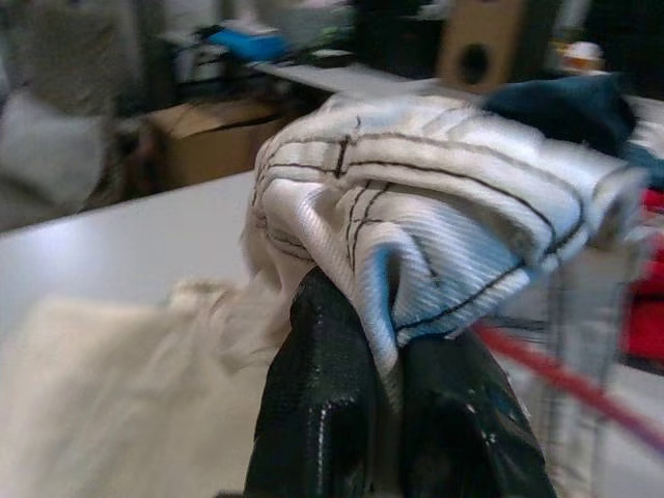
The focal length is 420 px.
- more distant of the point at [75, 347] / the point at [311, 142]: the point at [75, 347]
- the point at [451, 163] range from camera: 6.9 centimetres
- far object the point at [405, 231] vs the point at [366, 163]: the point at [366, 163]
- distance from camera to the point at [450, 138]: 7.3 centimetres
- the point at [405, 231] to the point at [451, 163] straight line: 1.4 centimetres
